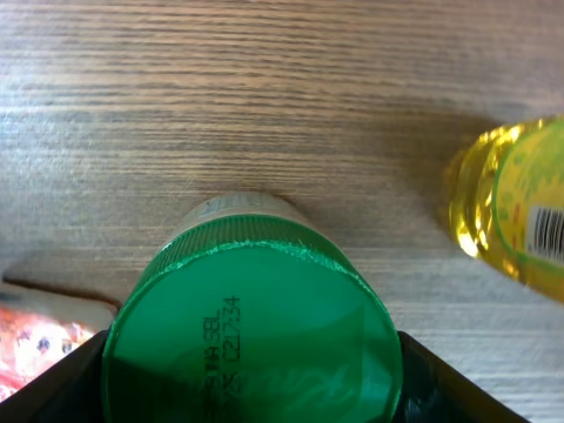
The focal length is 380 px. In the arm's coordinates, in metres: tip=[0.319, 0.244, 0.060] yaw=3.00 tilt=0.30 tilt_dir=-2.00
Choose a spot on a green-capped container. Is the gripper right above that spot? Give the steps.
Green-capped container: at (254, 335)
Where the gripper would land: (253, 350)
Error right in the image ≈ -0.001 m
Error up in the image ≈ 0.012 m
Image right, in the arm's axes = (cos(yaw), sin(yaw)) = (cos(3.00), sin(3.00)) = (-0.990, 0.141)
Image up, in the arm's axes = (-sin(yaw), cos(yaw)) = (-0.141, -0.990)
Move = error right × image right + error up × image up = -0.001 × (-0.990, 0.141) + 0.012 × (-0.141, -0.990) = (-0.001, -0.012) m
Goal = tip + move = (0.319, 0.244) + (-0.001, -0.012) = (0.318, 0.232) m
Length of the move = √((-0.001)² + (-0.012)²) = 0.012 m
Lined up (within 0.02 m)? 0.012 < 0.02, so yes
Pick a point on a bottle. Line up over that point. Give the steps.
Bottle: at (542, 178)
Where the gripper would land: (253, 350)
Error right in the image ≈ 0.094 m
Error up in the image ≈ 0.042 m
Image right, in the arm's axes = (cos(yaw), sin(yaw)) = (cos(3.00), sin(3.00)) = (-0.990, 0.141)
Image up, in the arm's axes = (-sin(yaw), cos(yaw)) = (-0.141, -0.990)
Move = error right × image right + error up × image up = 0.094 × (-0.990, 0.141) + 0.042 × (-0.141, -0.990) = (-0.099, -0.028) m
Goal = tip + move = (0.319, 0.244) + (-0.099, -0.028) = (0.220, 0.216) m
Length of the move = √((-0.099)² + (-0.028)²) = 0.103 m
Lined up to begin with (within 0.02 m)? 0.103 ≥ 0.02, so no
